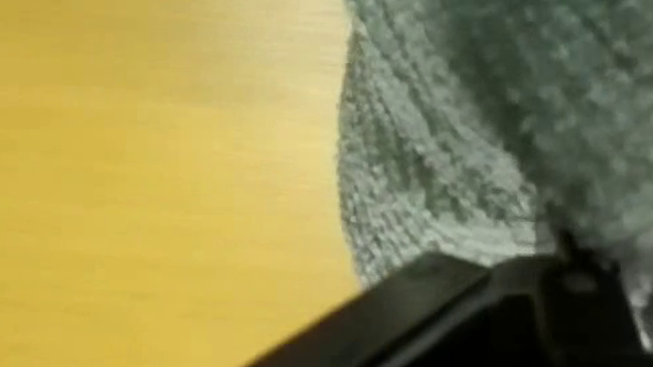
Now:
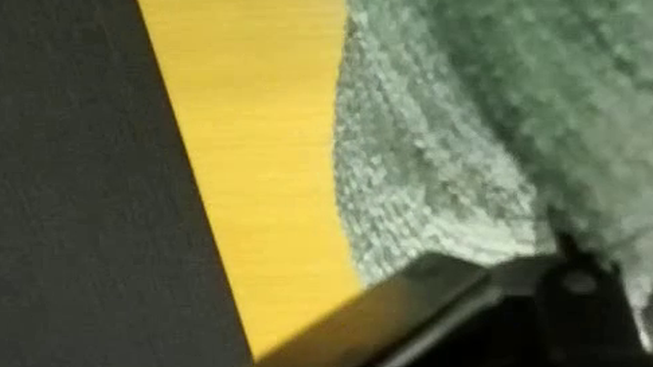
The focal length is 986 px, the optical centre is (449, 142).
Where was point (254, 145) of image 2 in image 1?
out of view
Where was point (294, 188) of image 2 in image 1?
out of view
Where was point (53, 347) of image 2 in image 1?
out of view
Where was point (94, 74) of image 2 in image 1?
out of view
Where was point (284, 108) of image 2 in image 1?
out of view
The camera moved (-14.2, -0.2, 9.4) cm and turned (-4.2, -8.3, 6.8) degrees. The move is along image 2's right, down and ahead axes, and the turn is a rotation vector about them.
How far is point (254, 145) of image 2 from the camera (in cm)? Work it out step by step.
Match in image 1: out of view, so can't triangulate
Depth ≈ 56.9 cm
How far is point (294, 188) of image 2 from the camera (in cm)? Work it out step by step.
Match in image 1: out of view, so can't triangulate
Depth ≈ 58.6 cm
